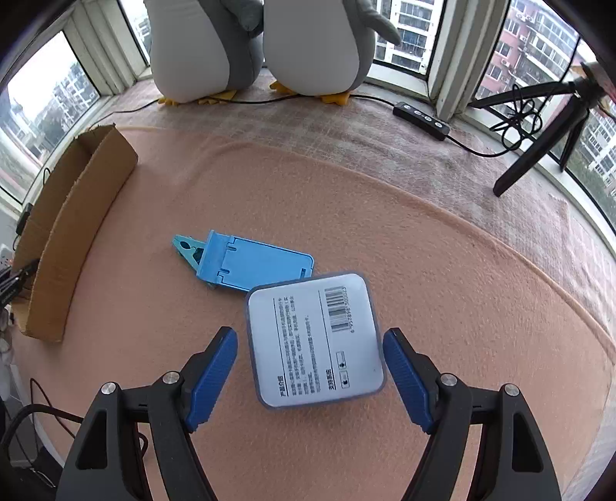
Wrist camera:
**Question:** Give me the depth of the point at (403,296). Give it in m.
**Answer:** It's about 0.164 m away.

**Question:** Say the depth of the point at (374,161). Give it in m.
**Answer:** I'd estimate 0.205 m.

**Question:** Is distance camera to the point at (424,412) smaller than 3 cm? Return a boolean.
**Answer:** false

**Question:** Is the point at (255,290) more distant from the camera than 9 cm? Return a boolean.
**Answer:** true

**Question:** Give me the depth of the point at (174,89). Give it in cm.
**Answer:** Maybe 22.7 cm.

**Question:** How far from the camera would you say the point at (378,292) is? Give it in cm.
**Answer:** The depth is 16.6 cm.

